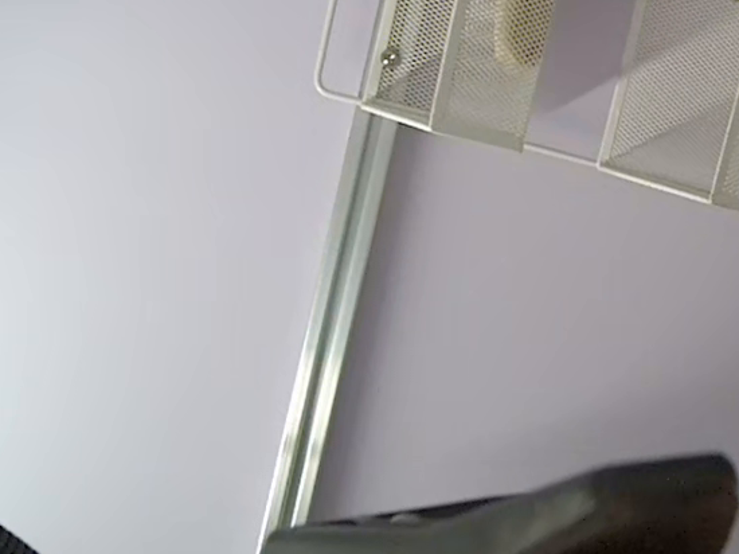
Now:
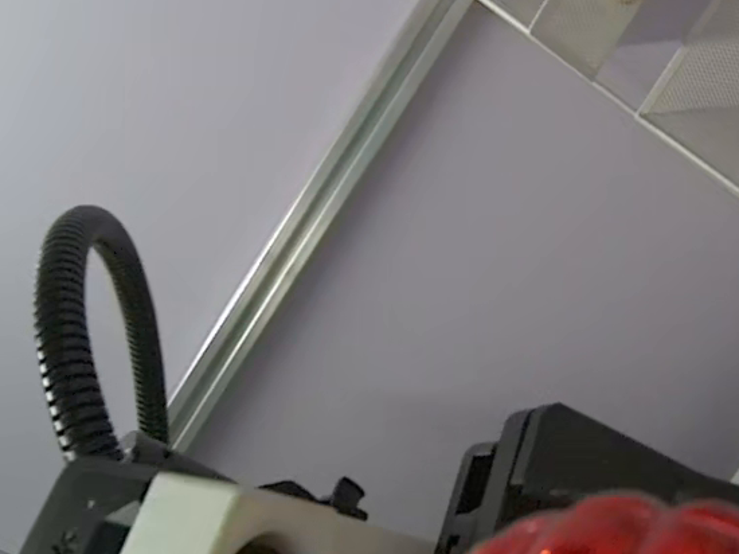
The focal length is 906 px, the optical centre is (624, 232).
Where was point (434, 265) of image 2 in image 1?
[453, 389]
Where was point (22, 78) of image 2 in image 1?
[10, 362]
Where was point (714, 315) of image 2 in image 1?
out of view
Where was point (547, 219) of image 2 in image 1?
[548, 302]
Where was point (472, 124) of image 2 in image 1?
[441, 239]
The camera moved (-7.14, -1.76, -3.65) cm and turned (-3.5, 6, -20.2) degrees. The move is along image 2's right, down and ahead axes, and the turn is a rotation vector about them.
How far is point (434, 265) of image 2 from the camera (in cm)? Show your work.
Same point in image 1: (453, 389)
Lens distortion: small, but non-square pixels can throw off triangulation
Estimated depth ≈ 69.0 cm
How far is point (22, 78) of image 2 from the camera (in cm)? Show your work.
Same point in image 1: (10, 362)
Lens distortion: small, but non-square pixels can throw off triangulation
Estimated depth ≈ 59.9 cm
